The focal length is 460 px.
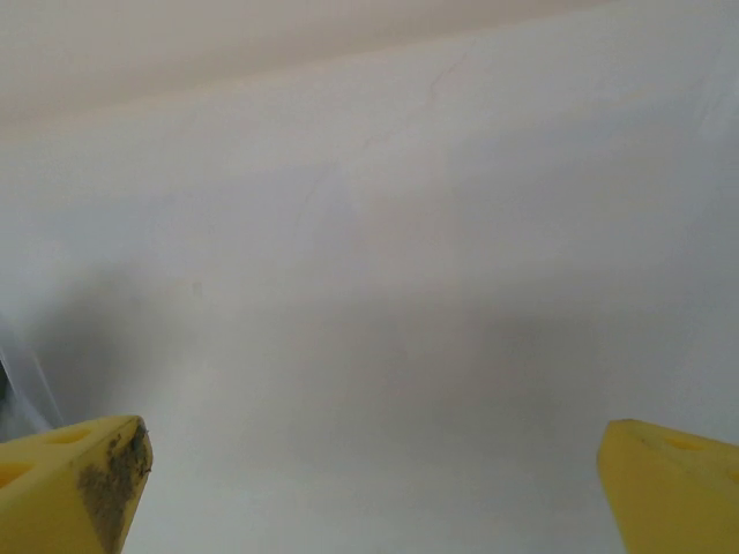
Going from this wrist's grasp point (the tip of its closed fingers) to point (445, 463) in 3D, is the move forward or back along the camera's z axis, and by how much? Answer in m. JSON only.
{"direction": "forward", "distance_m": 0.096}

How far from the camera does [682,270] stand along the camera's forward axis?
21.5cm

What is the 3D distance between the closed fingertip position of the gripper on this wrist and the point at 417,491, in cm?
10.9

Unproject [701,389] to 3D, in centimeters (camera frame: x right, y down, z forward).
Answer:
(13.7, 4.6, 18.4)

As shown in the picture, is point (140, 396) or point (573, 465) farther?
point (140, 396)

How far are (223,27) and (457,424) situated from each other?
384mm

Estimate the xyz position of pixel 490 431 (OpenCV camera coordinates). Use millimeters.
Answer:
(52, 66, 193)

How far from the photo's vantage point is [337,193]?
0.303 metres

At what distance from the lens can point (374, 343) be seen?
23.1 centimetres

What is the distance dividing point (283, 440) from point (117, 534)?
13.0 cm

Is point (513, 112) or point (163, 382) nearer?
point (163, 382)

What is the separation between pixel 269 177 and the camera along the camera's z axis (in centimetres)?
32.9

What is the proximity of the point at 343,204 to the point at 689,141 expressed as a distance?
209 millimetres

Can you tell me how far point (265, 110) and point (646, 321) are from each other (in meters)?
0.324

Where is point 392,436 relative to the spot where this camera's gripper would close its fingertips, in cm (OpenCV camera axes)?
(1.0, 3.7, 10.7)

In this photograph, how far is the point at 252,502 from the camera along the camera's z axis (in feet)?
0.652

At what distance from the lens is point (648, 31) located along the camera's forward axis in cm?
33.3

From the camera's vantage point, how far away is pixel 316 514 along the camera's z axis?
0.190m

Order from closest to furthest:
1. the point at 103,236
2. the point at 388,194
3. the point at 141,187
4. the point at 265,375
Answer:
the point at 265,375 < the point at 388,194 < the point at 103,236 < the point at 141,187

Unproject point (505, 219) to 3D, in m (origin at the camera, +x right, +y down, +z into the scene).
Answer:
(0.078, -0.033, 0.258)

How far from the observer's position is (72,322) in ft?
0.951

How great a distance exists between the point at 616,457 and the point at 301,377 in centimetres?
16.3

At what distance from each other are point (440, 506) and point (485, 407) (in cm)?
4.5

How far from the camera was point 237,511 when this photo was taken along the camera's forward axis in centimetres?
19.8

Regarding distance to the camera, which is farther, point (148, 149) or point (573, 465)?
point (148, 149)

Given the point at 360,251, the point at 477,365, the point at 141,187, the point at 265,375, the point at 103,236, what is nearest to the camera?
the point at 477,365

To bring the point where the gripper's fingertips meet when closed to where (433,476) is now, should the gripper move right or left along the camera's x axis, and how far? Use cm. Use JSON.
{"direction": "right", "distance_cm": 2.6}
